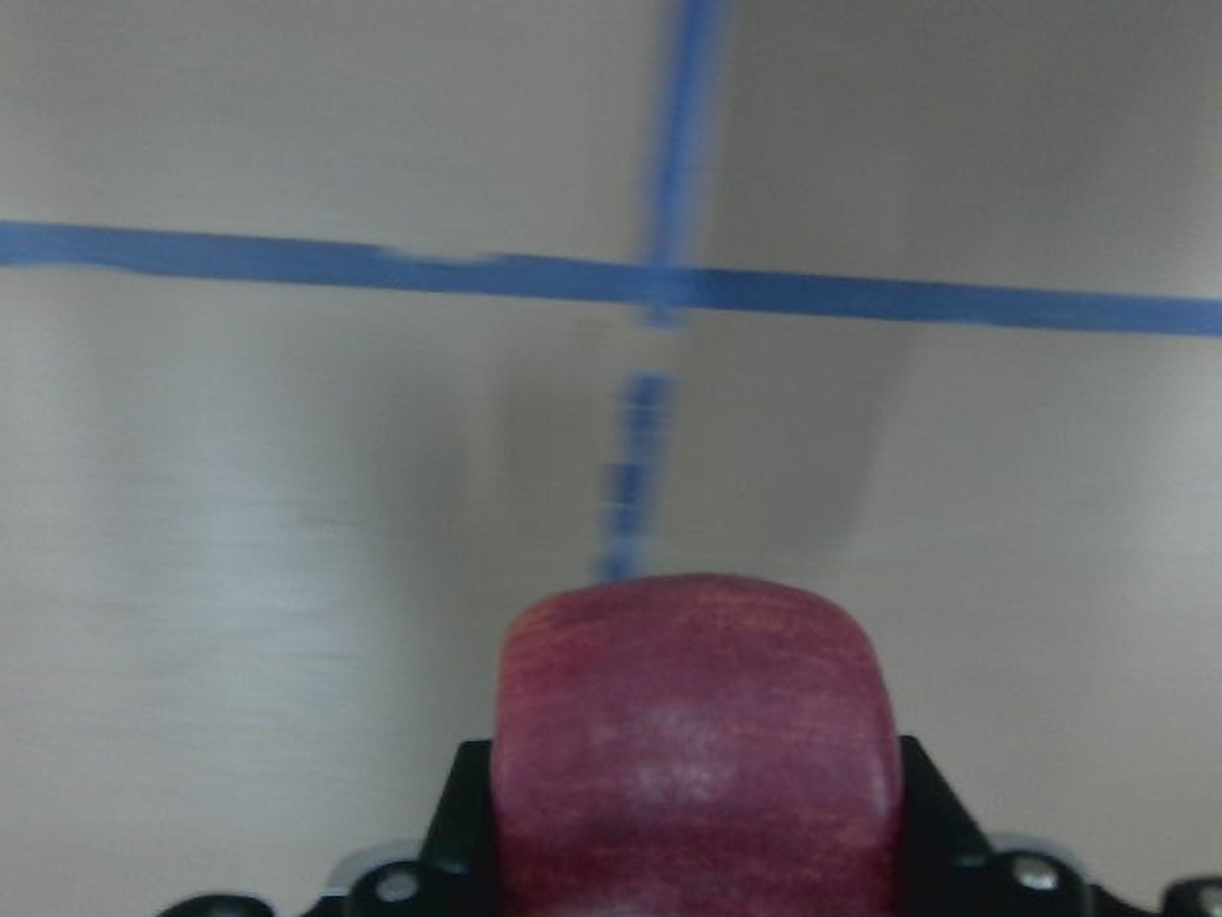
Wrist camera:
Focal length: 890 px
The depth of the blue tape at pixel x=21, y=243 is 195 mm.
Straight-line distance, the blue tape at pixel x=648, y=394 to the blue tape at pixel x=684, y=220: 43 mm.
